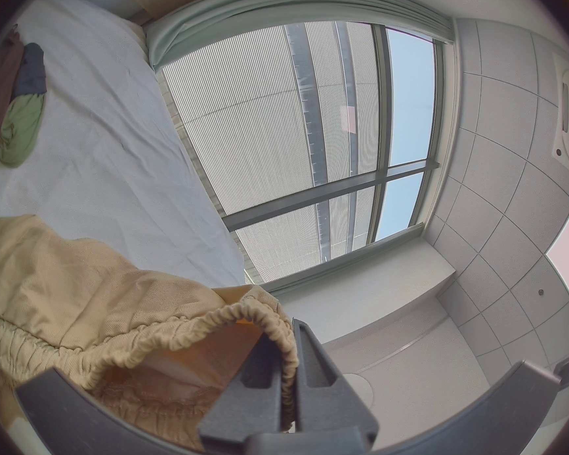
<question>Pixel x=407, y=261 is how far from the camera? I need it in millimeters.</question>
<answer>Approx. 2041 millimeters</answer>
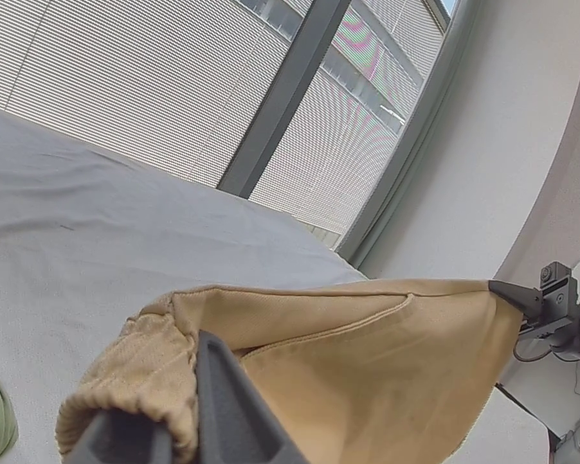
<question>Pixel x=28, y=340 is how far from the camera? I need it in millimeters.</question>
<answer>Approx. 267 millimeters</answer>
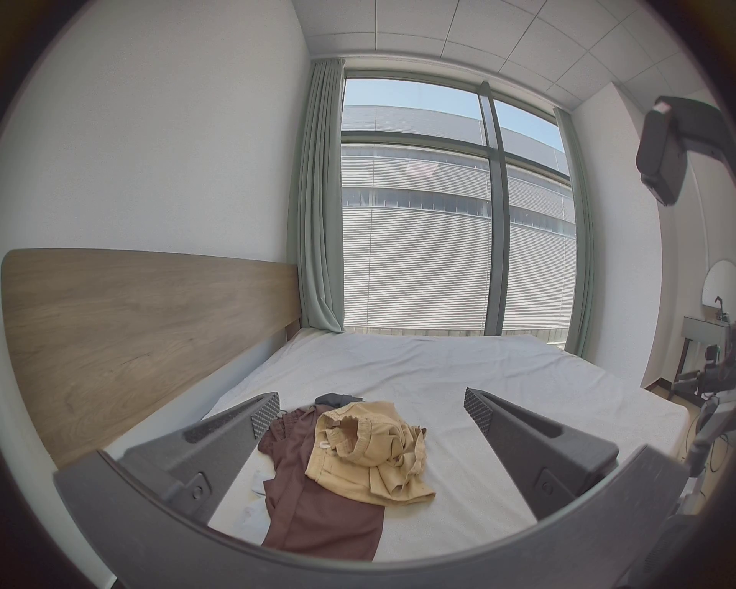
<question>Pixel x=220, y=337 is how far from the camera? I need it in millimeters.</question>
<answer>Approx. 602 millimeters</answer>
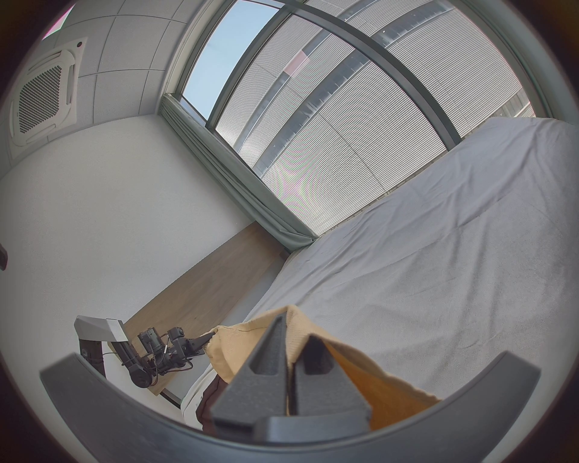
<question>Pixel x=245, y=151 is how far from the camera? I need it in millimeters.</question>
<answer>Approx. 1355 millimeters</answer>
